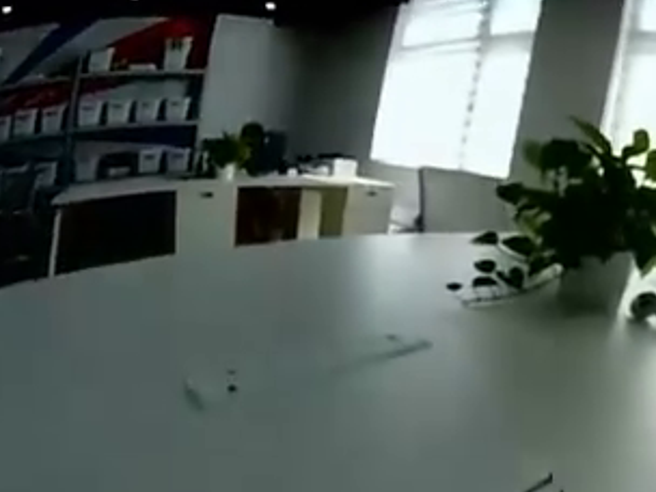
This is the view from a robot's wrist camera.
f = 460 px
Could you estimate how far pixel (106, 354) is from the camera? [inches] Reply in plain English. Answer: Pixel (106, 354) appears at a camera distance of 19.6 inches.
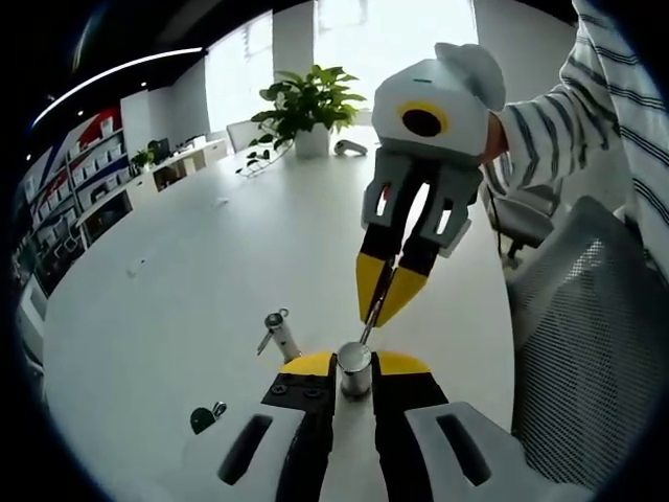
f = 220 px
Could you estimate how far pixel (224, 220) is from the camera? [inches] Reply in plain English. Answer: Pixel (224, 220) appears at a camera distance of 15.4 inches.
